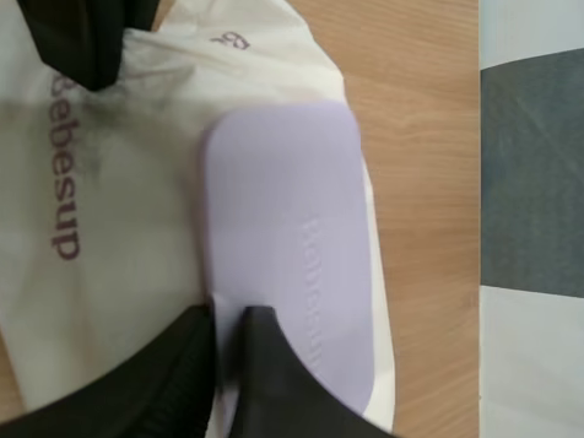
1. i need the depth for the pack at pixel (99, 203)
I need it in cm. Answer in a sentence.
The pack at pixel (99, 203) lies at roughly 11.4cm from the camera.
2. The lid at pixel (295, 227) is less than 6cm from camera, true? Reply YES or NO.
NO
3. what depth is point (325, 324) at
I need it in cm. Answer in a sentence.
From the viewpoint of this photo, point (325, 324) is 13.7cm away.
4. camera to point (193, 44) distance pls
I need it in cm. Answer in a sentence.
The distance from the camera to point (193, 44) is 11.8cm.
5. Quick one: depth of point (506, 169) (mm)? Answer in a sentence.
From the viewpoint of this photo, point (506, 169) is 328mm away.
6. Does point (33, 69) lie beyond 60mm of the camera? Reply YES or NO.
YES
